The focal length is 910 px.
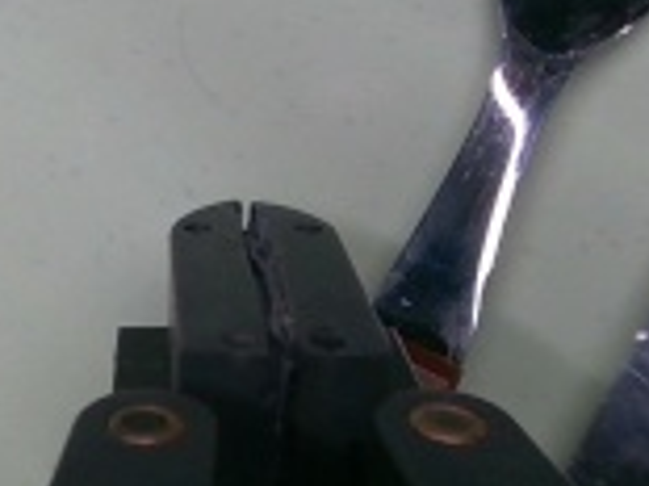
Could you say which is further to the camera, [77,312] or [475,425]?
[77,312]

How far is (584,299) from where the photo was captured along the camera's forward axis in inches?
4.60

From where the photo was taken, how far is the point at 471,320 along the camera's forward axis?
117 mm

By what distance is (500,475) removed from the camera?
6.9cm

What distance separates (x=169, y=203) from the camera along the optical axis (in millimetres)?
123

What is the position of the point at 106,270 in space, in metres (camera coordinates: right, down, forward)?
(-0.030, 0.004, 0.121)

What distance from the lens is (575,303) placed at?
11.7 cm

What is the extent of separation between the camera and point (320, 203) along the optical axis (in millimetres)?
122

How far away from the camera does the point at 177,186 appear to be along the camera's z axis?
12.3 centimetres

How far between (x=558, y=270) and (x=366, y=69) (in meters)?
0.036

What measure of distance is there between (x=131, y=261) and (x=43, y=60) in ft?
0.111

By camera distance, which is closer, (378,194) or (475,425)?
(475,425)

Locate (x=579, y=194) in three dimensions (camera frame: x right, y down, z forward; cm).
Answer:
(3.1, -0.6, 12.0)

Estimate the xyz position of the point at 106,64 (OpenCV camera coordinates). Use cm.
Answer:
(-3.1, -2.6, 12.8)

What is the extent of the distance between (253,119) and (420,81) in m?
0.023

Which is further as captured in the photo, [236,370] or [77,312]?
[77,312]

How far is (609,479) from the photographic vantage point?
0.358ft

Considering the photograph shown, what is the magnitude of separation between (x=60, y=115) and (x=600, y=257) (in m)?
0.074

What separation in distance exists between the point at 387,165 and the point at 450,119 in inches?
0.40

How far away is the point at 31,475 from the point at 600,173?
8.2cm

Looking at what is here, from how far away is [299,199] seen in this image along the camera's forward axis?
0.122m
